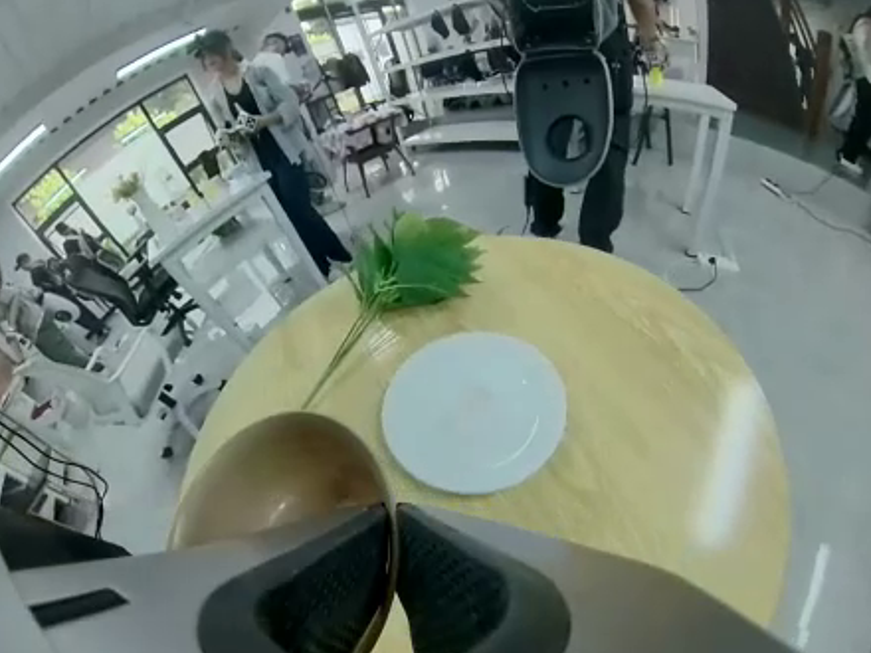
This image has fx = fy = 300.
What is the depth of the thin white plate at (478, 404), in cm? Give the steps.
True size ~ 14.9 cm
Edge pixels: (383, 413), (565, 413)
Apparent size = 565 - 383 = 182 px
Distance from the camera = focal length * true size / apparent size = 300 * 14.9 / 182 = 24.6 cm
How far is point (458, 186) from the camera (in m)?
2.149
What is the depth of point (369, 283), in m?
0.330
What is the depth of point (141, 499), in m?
1.309
